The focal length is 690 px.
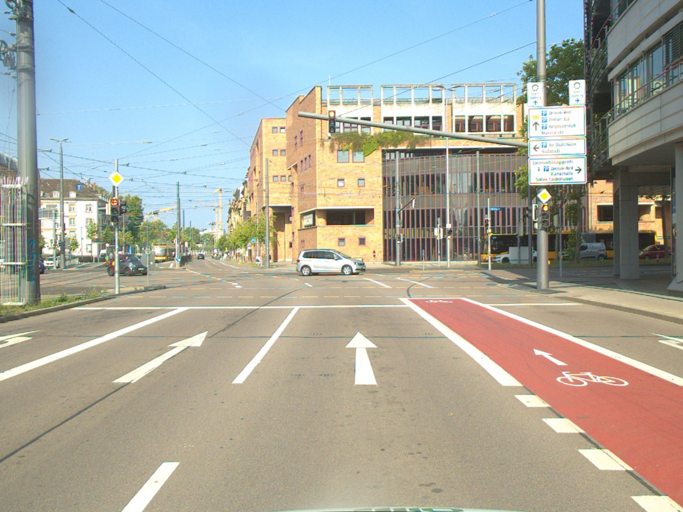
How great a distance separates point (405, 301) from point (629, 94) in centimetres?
1039

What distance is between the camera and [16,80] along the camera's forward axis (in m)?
17.2

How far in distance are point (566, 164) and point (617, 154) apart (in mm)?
2482

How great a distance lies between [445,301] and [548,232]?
49172 mm

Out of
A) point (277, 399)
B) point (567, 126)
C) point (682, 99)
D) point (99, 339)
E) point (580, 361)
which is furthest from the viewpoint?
point (567, 126)

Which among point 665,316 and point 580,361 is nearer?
point 580,361

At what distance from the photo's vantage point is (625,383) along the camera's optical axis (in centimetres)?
782

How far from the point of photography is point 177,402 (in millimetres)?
7016

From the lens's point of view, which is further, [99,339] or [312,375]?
[99,339]

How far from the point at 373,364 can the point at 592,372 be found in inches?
110

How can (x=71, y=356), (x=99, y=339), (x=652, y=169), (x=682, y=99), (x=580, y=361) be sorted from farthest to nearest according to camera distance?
1. (x=652, y=169)
2. (x=682, y=99)
3. (x=99, y=339)
4. (x=71, y=356)
5. (x=580, y=361)

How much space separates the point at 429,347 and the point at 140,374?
14.6ft

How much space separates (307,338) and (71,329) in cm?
480

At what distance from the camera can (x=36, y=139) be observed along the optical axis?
17.7 m

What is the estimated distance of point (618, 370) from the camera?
28.3 ft

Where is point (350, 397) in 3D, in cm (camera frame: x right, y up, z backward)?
(10, -140, -715)

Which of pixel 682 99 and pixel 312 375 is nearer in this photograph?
pixel 312 375

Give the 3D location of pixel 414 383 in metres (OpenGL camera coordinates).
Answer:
(0.84, -1.41, -7.93)

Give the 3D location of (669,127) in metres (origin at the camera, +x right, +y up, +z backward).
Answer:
(9.36, 3.49, -19.25)

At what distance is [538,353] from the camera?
33.1 ft

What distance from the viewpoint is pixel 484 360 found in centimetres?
954

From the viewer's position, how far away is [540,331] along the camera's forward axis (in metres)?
12.6

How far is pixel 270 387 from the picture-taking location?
770 centimetres
